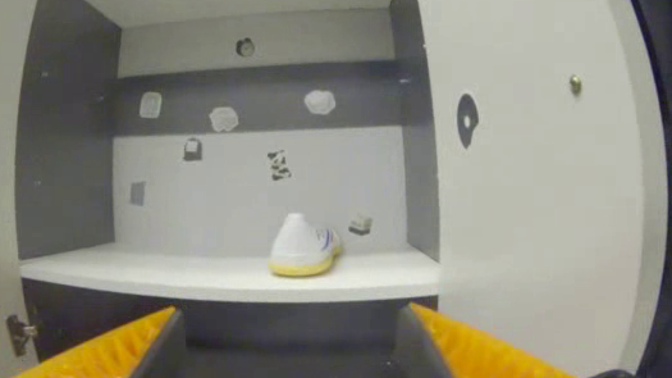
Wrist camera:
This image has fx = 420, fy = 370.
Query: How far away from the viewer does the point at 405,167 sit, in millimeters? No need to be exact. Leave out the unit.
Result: 676
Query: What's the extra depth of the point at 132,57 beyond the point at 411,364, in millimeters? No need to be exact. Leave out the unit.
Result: 504
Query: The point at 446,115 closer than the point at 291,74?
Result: Yes
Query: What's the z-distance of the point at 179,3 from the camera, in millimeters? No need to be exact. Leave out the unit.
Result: 563
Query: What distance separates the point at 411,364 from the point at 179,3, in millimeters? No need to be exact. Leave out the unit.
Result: 654
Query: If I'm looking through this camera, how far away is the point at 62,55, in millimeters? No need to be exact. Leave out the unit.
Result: 466
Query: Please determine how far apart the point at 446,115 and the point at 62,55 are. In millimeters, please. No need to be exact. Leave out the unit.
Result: 524
